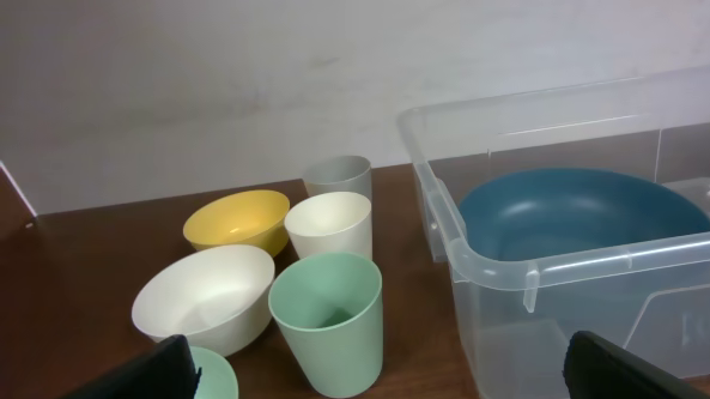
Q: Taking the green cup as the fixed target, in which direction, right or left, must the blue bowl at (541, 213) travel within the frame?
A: left
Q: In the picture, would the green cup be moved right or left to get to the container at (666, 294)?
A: right
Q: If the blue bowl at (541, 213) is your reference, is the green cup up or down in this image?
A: down
